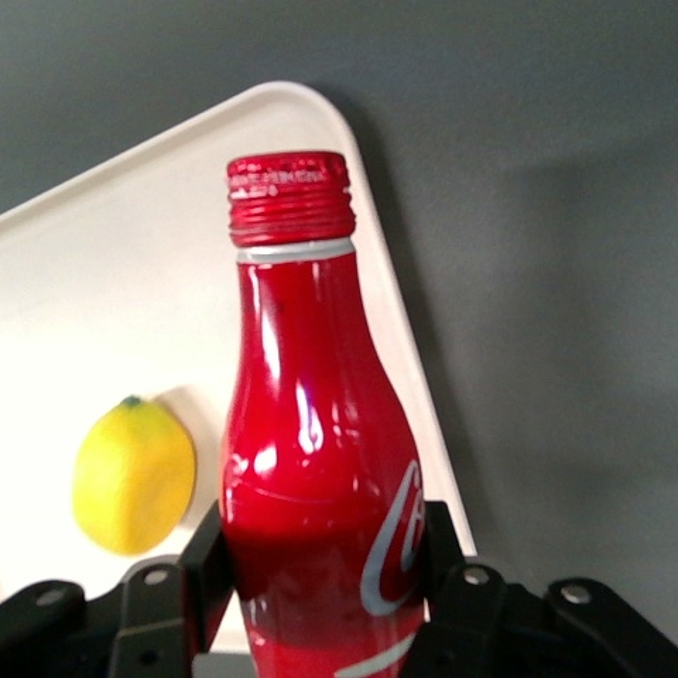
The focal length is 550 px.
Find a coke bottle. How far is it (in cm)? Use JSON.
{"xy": [321, 495], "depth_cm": 10.9}
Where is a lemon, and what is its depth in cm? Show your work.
Position in the image: (133, 479)
Endpoints: (100, 544), (166, 411)
Span in the image = √((166 - 100)² + (544 - 411)²) = 148 px
Actual span ≈ 7.2 cm
Distance from the camera = focal length · actual span / span in the image = 550 · 7.2 / 148 = 26.8 cm
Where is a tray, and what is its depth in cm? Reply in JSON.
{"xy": [89, 297], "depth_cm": 28.8}
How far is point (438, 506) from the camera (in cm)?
14.1
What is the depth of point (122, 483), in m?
0.251
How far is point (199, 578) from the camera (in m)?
0.113
